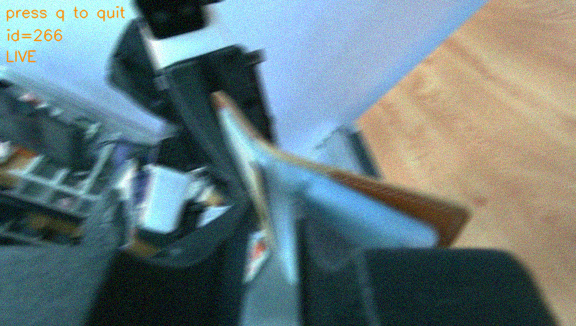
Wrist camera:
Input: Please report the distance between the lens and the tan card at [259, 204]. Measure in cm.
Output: Approx. 16.5 centimeters
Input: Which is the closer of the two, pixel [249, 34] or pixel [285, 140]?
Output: Pixel [249, 34]
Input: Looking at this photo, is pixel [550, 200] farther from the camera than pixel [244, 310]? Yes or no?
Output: No
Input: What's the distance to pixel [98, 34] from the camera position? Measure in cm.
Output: Approx. 55.5 centimeters
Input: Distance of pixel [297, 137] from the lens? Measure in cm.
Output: Approx. 77.5 centimeters
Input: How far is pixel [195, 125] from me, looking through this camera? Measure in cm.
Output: Approx. 19.5 centimeters
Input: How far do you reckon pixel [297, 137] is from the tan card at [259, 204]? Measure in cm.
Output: Approx. 61.9 centimeters
